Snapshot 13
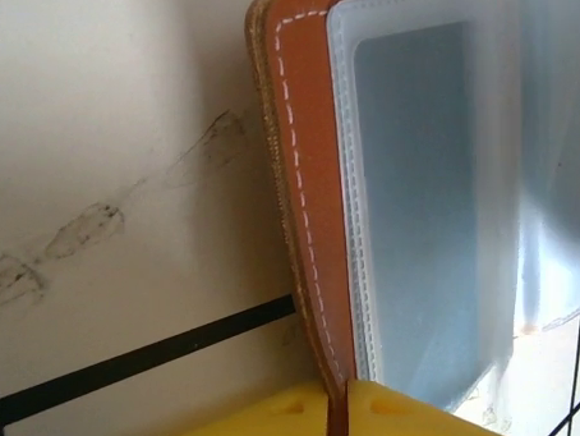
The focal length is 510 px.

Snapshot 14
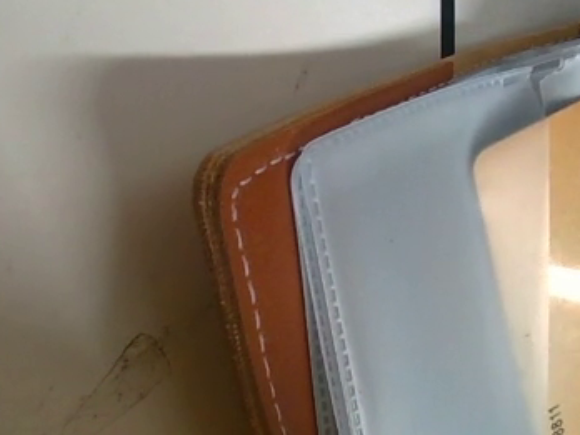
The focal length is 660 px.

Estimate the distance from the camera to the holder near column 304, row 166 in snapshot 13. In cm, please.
About 7.2cm.

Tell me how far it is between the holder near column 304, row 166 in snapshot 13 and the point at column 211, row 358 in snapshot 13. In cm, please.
My estimate is 3.6cm.

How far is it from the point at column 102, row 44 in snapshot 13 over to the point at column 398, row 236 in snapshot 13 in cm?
My estimate is 5.5cm.

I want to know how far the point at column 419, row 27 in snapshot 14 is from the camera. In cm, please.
The depth is 10.8cm.

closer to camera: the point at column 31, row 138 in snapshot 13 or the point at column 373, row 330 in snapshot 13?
The point at column 31, row 138 in snapshot 13 is the nearer one.

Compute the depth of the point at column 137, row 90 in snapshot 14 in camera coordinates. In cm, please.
Its depth is about 7.6cm.

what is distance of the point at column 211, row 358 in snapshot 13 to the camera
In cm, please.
About 8.5cm.

